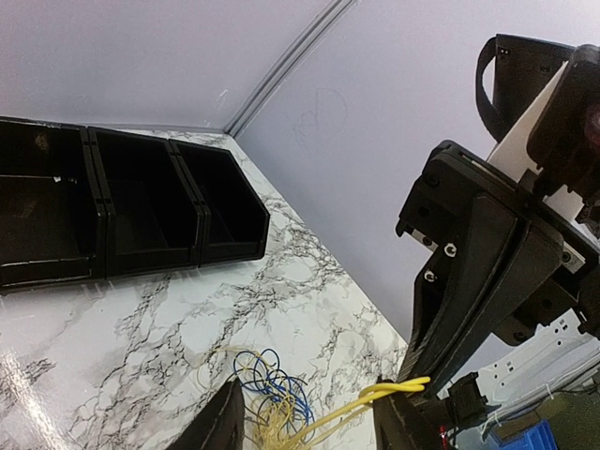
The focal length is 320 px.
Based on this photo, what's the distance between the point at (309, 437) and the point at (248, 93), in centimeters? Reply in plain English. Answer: Roughly 70.5 cm.
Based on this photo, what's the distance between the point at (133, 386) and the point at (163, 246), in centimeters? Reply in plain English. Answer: Roughly 18.6 cm.
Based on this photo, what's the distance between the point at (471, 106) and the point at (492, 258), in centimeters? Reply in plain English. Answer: Roughly 58.5 cm.
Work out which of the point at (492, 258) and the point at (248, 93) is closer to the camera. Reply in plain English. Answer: The point at (492, 258) is the nearer one.
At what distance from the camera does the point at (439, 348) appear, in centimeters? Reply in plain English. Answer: 9.2 cm from the camera.
